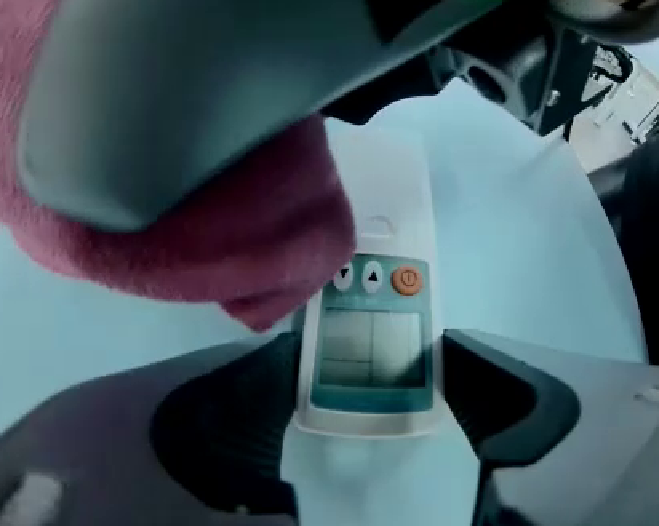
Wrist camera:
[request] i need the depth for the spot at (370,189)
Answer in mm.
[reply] Around 89 mm.
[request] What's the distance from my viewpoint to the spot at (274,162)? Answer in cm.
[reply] Around 6.7 cm.
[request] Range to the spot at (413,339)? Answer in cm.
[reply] Around 6.9 cm.
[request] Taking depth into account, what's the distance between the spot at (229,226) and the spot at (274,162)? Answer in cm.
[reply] Around 2.3 cm.
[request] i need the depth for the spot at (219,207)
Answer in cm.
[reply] Around 6.6 cm.
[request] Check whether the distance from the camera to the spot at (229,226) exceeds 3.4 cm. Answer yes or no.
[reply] Yes.
